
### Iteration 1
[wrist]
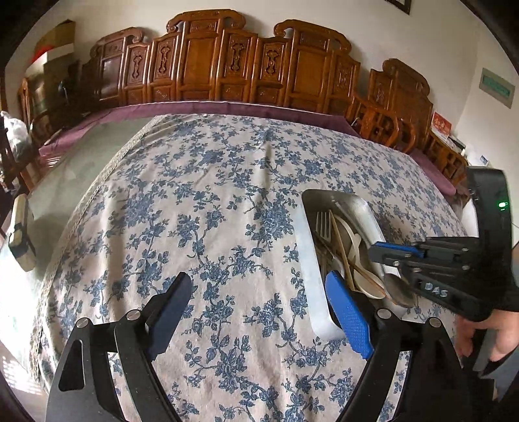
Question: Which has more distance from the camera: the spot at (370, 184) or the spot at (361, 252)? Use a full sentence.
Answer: Ranking the spot at (361, 252) and the spot at (370, 184) by depth, the farther comes out as the spot at (370, 184).


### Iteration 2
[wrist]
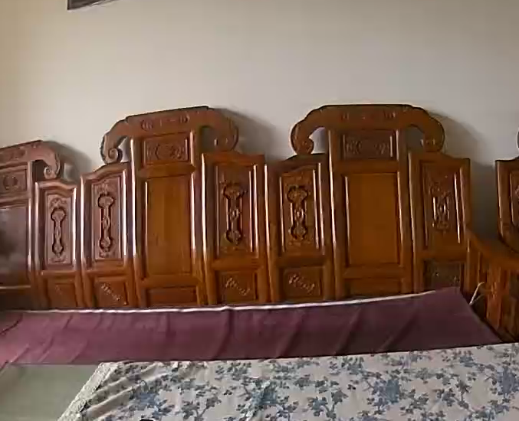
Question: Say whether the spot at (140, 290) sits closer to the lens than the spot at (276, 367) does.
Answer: No

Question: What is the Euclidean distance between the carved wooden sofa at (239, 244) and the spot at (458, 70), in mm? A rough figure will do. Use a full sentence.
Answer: The carved wooden sofa at (239, 244) and the spot at (458, 70) are 982 mm apart.

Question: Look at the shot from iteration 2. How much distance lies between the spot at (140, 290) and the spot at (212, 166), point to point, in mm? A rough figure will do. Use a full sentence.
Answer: The vector from the spot at (140, 290) to the spot at (212, 166) has a length of 503 mm.

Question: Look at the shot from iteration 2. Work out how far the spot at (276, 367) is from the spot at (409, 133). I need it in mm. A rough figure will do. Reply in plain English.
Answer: Straight-line distance, the spot at (276, 367) to the spot at (409, 133): 983 mm.

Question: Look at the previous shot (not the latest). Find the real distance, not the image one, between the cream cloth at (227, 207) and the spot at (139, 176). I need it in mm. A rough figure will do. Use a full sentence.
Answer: The spot at (139, 176) lies at a distance from the cream cloth at (227, 207) of about 203 mm.

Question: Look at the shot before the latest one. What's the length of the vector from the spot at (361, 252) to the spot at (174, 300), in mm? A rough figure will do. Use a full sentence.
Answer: The spot at (361, 252) and the spot at (174, 300) sit about 289 mm from each other.

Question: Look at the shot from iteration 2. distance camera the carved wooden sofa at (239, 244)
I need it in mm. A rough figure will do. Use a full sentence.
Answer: The distance from the camera to the carved wooden sofa at (239, 244) is 1607 mm.

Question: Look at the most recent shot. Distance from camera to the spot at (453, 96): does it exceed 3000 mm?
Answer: No

